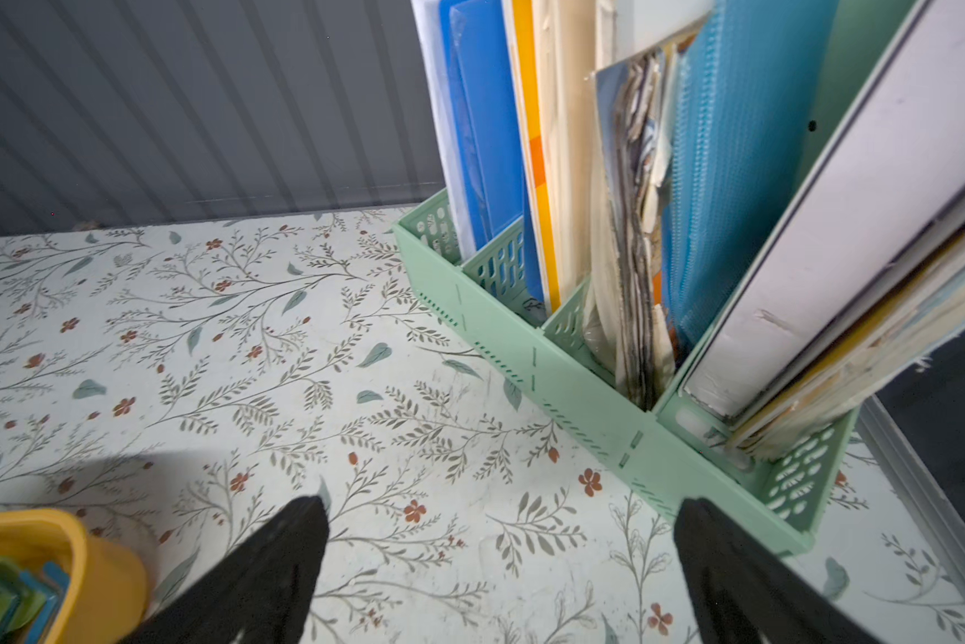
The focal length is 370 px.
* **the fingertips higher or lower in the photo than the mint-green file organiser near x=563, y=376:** Lower.
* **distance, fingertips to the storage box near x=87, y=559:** 28.0 centimeters.
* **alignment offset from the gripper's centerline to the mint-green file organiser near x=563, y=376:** Right by 3.7 centimeters, down by 6.4 centimeters.
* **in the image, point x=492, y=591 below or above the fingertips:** Below.
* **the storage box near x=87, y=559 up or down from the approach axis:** Down.
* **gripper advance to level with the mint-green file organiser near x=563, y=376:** 14.4 centimeters.
